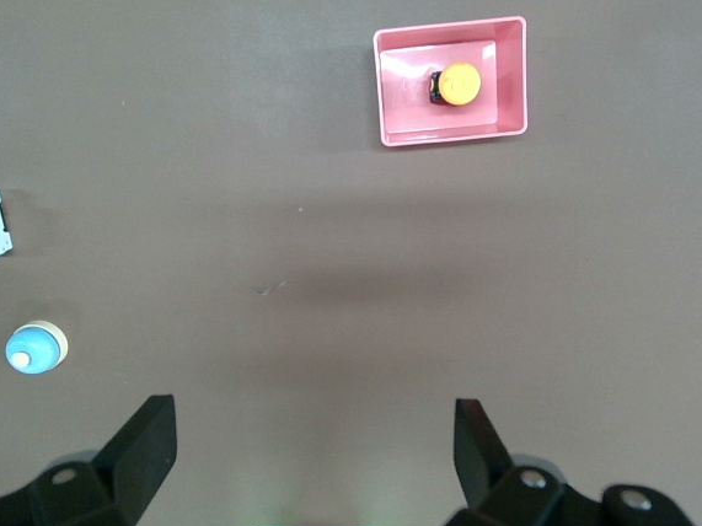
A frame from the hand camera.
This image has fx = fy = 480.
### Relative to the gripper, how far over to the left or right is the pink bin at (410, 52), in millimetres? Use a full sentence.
For the fingers to line up with the pink bin, the hand should shift 78 millimetres right.

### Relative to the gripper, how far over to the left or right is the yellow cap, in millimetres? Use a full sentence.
For the fingers to line up with the yellow cap, the hand should shift 115 millimetres right.

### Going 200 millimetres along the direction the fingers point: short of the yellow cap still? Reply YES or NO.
YES.

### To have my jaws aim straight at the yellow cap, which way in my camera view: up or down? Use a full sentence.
In the gripper's camera frame, the direction toward the yellow cap is up.

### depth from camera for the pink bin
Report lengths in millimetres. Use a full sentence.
The pink bin sits 510 millimetres from the camera.

